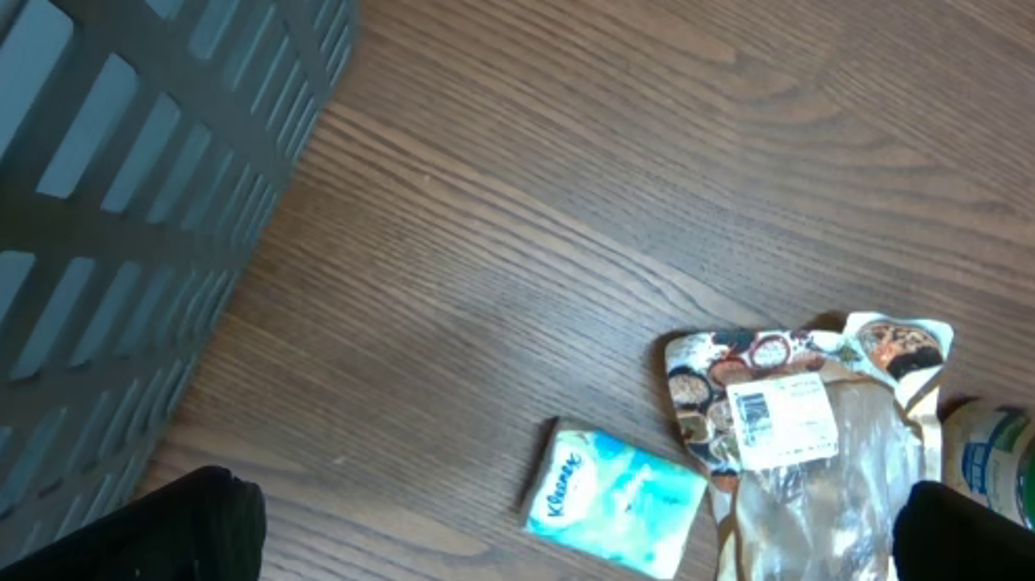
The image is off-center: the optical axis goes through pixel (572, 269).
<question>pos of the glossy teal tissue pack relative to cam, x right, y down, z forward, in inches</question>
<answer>(0.8, 4.1, 12.2)</answer>
